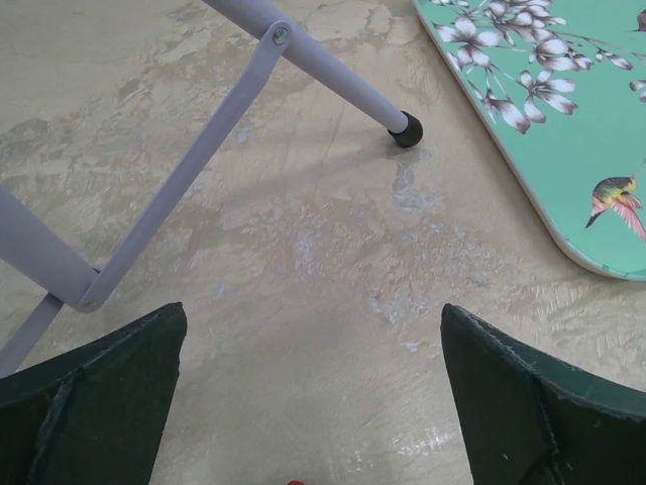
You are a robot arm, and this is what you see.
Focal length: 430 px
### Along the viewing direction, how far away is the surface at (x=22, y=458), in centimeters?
7.1 cm

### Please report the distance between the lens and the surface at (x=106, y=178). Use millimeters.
282 mm

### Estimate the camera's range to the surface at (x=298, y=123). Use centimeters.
30.9 cm

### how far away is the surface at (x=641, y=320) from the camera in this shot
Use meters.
0.238 m

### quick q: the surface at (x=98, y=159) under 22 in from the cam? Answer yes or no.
yes

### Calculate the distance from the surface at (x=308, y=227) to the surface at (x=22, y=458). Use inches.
8.0 in

